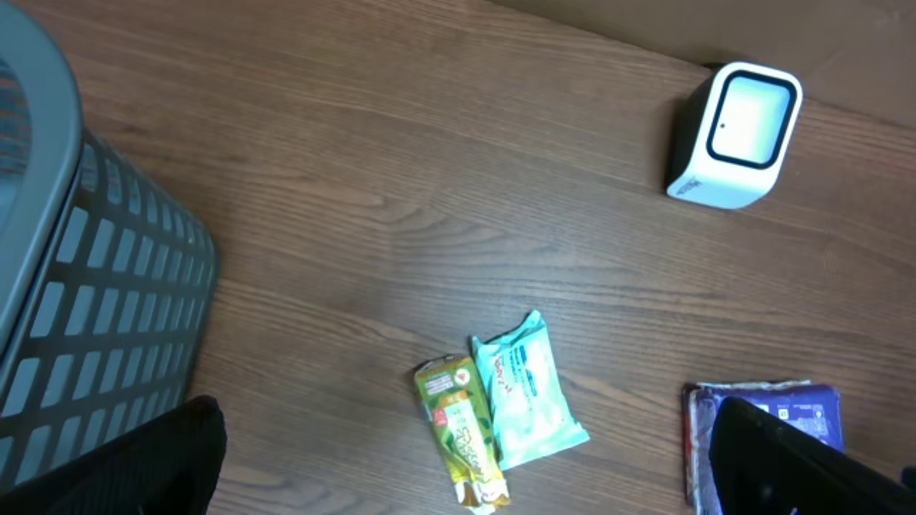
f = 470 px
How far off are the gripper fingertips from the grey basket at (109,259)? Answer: About 251 millimeters.
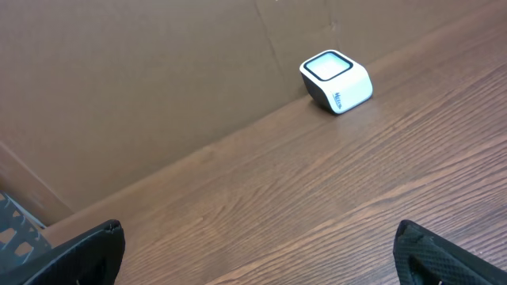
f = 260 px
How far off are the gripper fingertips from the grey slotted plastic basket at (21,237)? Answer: About 327 millimeters.
